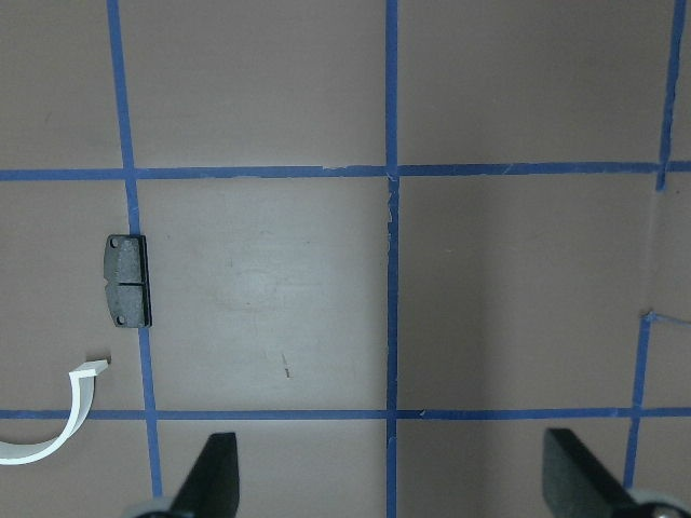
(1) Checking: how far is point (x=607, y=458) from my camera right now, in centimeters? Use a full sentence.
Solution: Looking through the camera, point (x=607, y=458) is about 50.8 cm away.
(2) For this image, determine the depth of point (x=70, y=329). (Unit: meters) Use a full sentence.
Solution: The distance between the lens and point (x=70, y=329) is 0.483 m.
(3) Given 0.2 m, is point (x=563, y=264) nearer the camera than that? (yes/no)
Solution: no
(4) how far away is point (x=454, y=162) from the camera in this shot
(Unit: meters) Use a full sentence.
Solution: Point (x=454, y=162) has a depth from the camera of 0.446 m.
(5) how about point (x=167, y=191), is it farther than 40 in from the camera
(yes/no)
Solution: no
